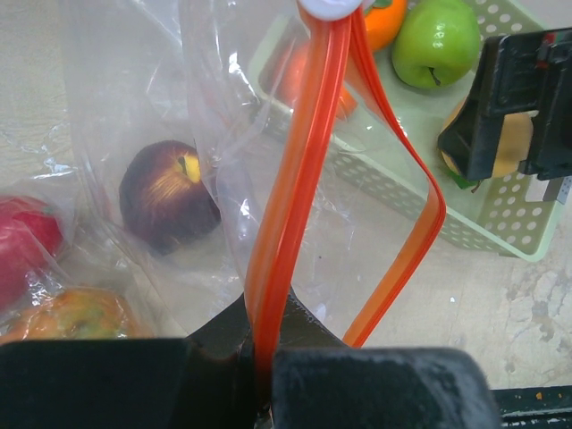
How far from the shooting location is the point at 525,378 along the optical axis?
390mm

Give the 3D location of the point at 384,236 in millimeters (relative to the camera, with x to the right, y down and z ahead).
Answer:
(96, 19, 354)

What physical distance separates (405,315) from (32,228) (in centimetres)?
32.5

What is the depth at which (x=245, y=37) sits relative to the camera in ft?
1.013

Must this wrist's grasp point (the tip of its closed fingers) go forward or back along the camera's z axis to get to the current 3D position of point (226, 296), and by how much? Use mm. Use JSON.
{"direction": "forward", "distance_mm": 160}

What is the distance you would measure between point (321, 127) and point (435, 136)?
34.7 cm

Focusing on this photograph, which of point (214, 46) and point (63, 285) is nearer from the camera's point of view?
point (63, 285)

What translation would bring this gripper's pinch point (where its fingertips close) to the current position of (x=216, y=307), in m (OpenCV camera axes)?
(-0.057, 0.055, 0.158)

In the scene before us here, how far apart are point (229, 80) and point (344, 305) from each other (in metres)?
0.234

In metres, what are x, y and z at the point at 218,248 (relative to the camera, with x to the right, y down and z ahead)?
(-0.059, 0.025, 0.284)

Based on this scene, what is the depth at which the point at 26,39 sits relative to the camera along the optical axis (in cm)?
28.1

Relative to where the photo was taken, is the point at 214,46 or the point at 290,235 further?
the point at 214,46

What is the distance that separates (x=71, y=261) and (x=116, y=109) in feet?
0.434

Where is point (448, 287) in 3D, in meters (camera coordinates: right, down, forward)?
(0.169, 0.075, 0.370)

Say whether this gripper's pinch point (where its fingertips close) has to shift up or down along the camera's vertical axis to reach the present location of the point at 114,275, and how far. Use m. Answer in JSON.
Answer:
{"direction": "down", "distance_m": 0.023}

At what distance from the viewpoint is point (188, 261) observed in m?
0.289

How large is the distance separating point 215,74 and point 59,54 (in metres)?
0.129

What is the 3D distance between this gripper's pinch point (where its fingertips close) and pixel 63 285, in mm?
147

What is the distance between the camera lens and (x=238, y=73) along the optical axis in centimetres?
30.6

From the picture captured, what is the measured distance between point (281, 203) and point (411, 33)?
0.304 m

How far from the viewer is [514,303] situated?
0.392m

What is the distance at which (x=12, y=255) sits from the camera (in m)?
0.201

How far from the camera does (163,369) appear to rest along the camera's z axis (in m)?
0.031

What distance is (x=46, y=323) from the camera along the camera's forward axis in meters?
0.197

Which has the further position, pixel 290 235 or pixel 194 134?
pixel 194 134

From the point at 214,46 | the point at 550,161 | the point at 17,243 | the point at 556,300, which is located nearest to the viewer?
the point at 17,243

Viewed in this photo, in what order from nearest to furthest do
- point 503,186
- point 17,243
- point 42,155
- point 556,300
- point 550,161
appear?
point 17,243, point 550,161, point 42,155, point 503,186, point 556,300
